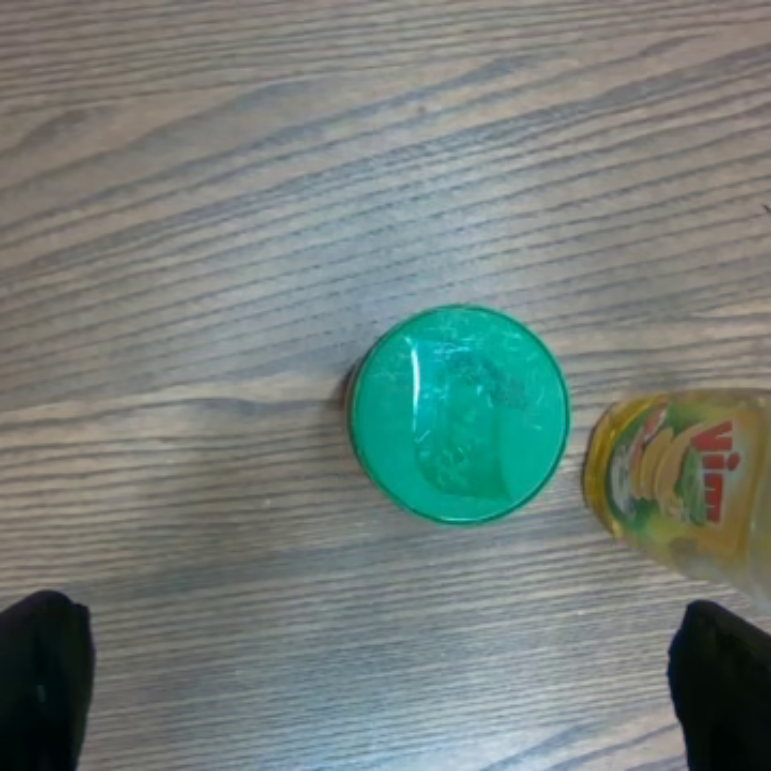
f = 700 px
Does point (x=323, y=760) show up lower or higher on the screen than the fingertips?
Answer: lower
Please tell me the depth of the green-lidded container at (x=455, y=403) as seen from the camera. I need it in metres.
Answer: around 0.205 metres
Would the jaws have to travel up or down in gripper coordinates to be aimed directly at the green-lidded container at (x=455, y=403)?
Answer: down
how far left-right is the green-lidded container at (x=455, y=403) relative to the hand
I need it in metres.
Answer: right by 0.024 metres
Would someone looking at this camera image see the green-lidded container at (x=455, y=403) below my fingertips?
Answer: no
